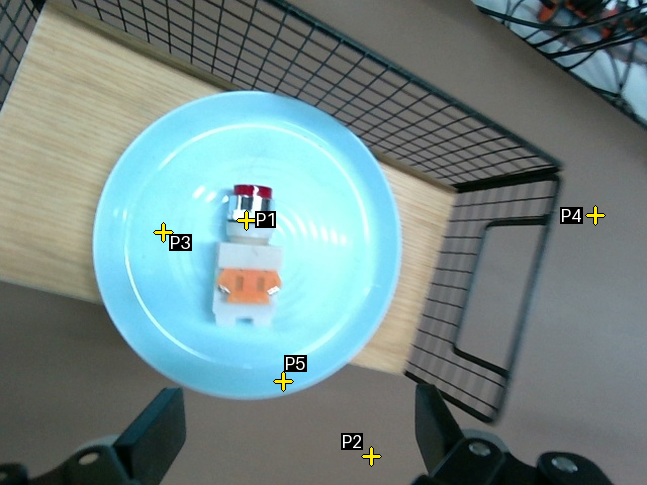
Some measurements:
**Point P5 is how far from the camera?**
~24.6cm.

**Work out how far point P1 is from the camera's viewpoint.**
~22.6cm.

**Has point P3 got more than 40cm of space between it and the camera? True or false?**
False.

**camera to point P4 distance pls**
~60.4cm.

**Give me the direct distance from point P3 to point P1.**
~5.0cm.

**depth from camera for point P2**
~48.1cm.

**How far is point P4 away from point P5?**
~58.6cm.

